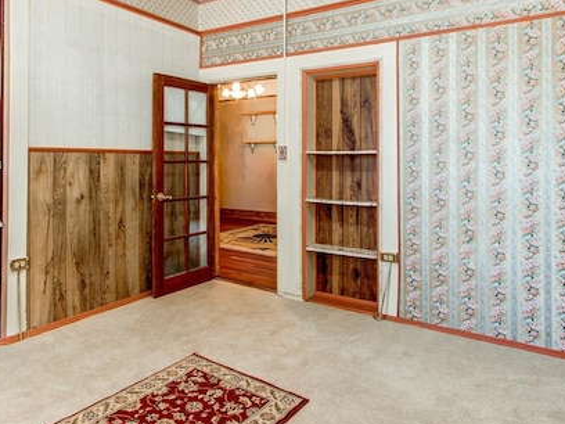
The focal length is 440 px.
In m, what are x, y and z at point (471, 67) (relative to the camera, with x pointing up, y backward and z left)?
(1.06, -3.34, -1.36)

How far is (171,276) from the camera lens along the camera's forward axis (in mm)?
4218

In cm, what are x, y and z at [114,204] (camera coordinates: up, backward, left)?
(7, -369, 147)

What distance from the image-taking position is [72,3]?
3192 millimetres

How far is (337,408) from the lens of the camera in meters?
2.41

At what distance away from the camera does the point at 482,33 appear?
129 inches

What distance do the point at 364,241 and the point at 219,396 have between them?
7.06 feet

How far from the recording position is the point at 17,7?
2.79m

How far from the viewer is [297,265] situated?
13.9ft

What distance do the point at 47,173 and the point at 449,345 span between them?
318 centimetres

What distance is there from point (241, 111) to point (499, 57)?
6.02 metres

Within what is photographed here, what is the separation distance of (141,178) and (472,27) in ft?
9.66

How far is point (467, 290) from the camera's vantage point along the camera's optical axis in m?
3.50

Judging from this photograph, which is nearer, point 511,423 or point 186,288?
point 511,423

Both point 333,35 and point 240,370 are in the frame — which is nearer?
point 240,370

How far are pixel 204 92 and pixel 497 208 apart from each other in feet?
9.43

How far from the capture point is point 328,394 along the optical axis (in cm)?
254

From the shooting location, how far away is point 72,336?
123 inches

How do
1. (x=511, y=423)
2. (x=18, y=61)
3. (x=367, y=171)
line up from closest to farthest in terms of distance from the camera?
(x=511, y=423) < (x=18, y=61) < (x=367, y=171)

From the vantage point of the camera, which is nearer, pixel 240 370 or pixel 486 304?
pixel 240 370

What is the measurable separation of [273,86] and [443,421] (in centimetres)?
642

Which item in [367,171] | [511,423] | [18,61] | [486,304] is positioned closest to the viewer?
[511,423]

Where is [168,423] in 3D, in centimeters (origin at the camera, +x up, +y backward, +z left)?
(-103, -217, 57)
